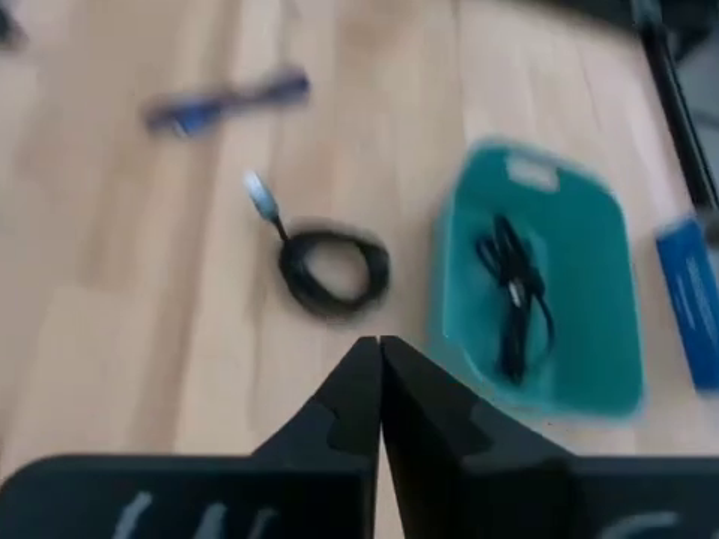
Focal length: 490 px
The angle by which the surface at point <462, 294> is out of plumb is 89 degrees.
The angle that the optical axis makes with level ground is 58 degrees.
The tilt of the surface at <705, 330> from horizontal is 87 degrees.
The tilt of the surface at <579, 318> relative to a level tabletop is 80 degrees.
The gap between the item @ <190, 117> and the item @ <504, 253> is 196 mm.
